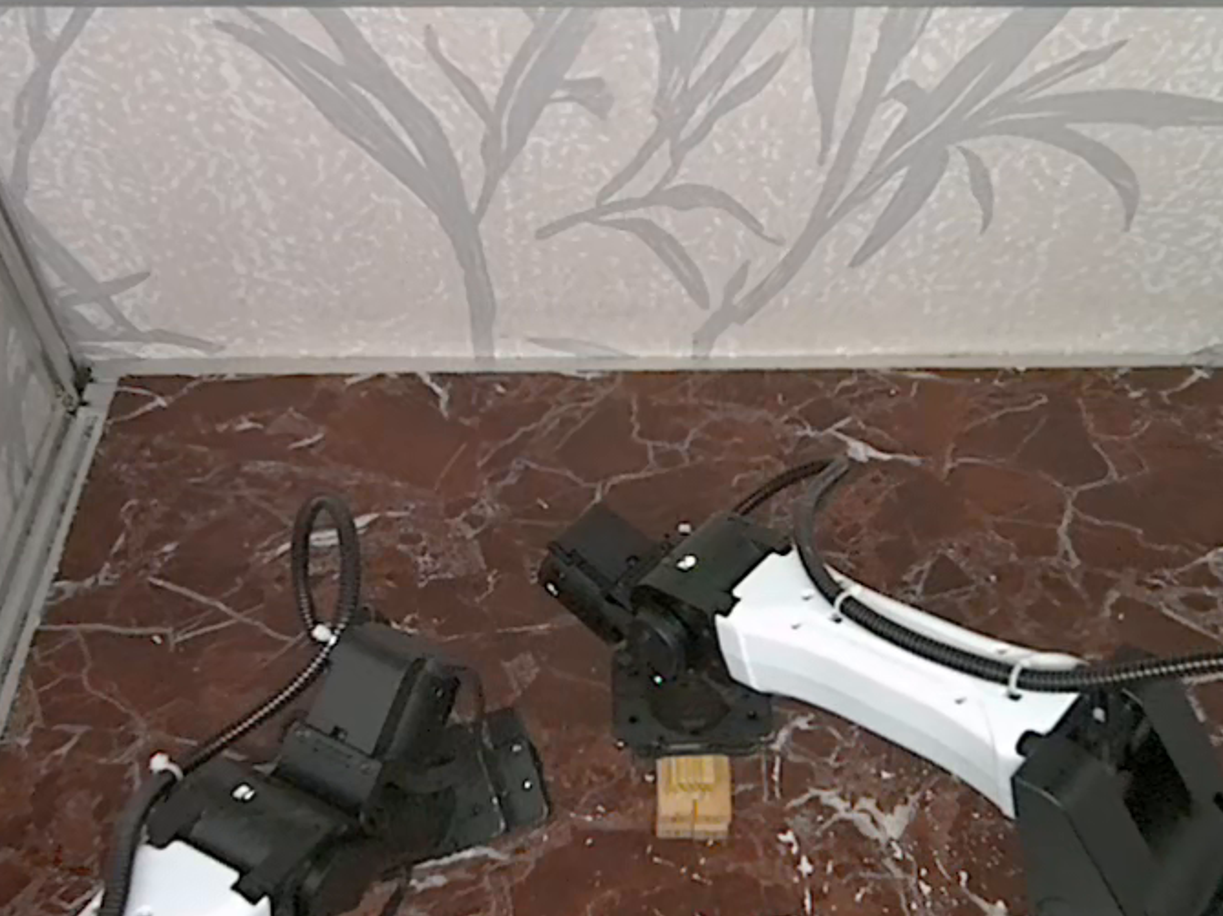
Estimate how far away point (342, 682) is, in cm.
63.6
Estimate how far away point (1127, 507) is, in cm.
115.4
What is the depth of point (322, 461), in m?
1.176
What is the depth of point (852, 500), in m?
1.150
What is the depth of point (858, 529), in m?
1.128
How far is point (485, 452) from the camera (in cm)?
118.1
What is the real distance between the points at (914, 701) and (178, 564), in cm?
71.3
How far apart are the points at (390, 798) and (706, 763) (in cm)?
30.5
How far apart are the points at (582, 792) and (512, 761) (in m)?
0.225
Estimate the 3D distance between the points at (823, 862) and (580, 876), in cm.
16.9
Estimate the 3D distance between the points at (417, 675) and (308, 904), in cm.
11.8
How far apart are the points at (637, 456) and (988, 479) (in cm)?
30.5
